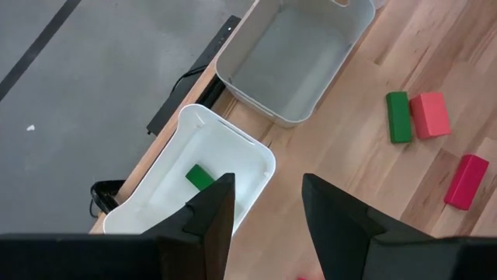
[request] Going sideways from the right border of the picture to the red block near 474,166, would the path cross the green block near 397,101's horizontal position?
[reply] No.
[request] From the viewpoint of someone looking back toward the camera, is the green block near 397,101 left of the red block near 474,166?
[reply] No.
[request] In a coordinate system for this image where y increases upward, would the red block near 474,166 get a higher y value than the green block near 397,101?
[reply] No.
